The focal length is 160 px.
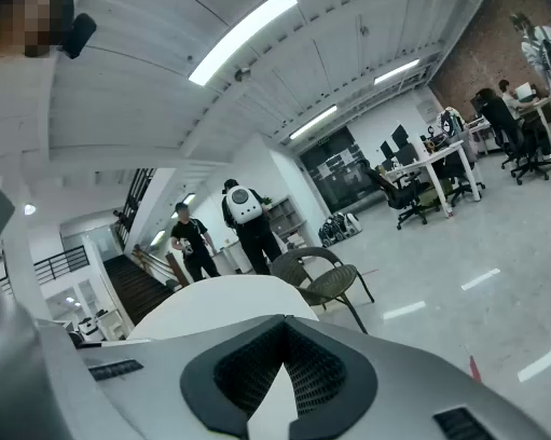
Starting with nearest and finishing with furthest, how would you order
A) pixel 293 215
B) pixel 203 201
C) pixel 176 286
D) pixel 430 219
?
pixel 430 219, pixel 293 215, pixel 176 286, pixel 203 201

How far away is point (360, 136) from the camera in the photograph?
12.207ft

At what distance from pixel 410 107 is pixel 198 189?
5.781 m

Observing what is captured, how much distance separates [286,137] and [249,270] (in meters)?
3.021

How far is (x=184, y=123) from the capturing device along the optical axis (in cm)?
191.5

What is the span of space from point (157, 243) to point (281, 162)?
488.7 centimetres

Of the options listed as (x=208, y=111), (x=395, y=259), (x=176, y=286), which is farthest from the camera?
(x=176, y=286)

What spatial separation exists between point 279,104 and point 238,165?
1403 millimetres

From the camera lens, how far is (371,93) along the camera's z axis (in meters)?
2.858

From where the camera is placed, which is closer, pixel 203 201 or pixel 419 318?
pixel 419 318

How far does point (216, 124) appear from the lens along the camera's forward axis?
7.475 feet

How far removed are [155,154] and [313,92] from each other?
9.176 ft

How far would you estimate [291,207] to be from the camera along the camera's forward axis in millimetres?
2841

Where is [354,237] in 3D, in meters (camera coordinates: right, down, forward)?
(1.302, 0.286, 2.498)

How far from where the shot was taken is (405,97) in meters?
2.936

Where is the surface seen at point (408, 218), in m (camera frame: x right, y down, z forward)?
(1.873, -0.049, 1.898)

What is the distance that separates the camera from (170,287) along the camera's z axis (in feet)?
10.851

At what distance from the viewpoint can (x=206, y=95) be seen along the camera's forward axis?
1.681m

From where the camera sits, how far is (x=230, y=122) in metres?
2.401

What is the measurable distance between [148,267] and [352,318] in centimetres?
520.3

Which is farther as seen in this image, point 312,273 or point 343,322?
point 312,273

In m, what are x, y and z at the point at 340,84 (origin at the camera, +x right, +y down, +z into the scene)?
(1.209, -2.663, 2.542)

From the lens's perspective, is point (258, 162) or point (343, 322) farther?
point (258, 162)
